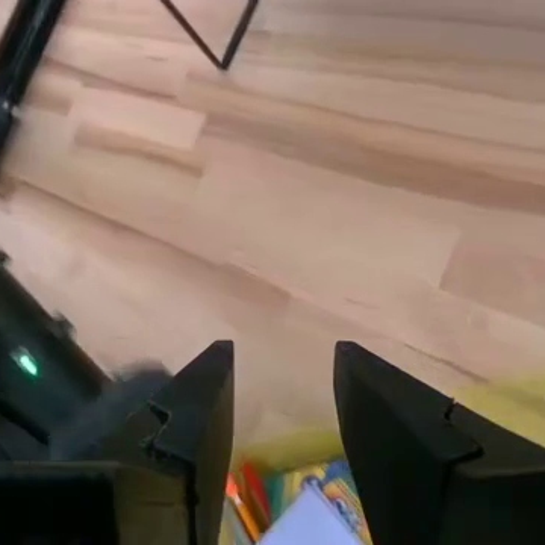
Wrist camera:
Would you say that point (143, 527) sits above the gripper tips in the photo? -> no
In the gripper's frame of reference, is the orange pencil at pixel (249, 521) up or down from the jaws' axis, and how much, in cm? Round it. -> down by 24 cm
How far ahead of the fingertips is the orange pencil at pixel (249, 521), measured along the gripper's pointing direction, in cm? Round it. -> 18 cm
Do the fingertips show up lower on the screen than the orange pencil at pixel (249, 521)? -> no
